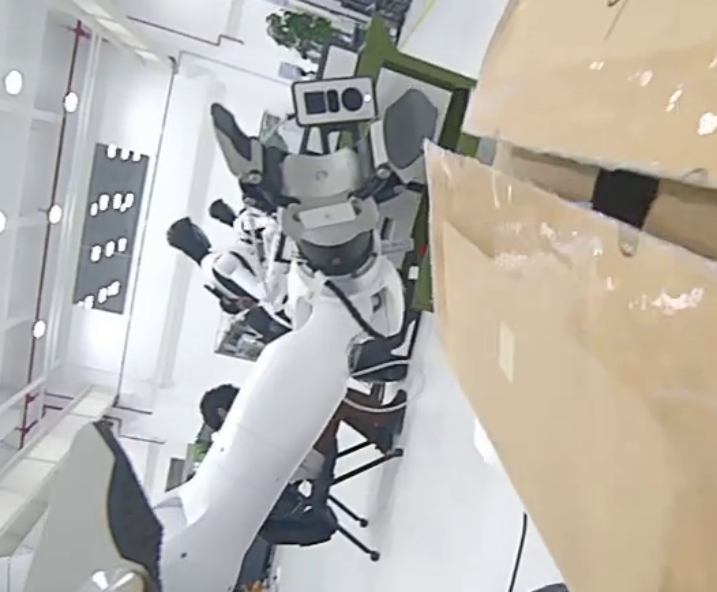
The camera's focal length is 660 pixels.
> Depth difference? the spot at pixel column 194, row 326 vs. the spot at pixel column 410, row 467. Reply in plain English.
3.69 m.
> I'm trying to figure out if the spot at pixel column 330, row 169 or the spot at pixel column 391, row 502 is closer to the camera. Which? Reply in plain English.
The spot at pixel column 330, row 169 sits closer.
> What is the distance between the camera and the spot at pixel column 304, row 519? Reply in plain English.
Approximately 3.50 m.
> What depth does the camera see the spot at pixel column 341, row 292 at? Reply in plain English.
0.54 m or so.
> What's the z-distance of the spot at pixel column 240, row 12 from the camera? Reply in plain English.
It's 6.99 m away.
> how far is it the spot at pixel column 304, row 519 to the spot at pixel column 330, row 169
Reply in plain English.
Approximately 3.30 m.
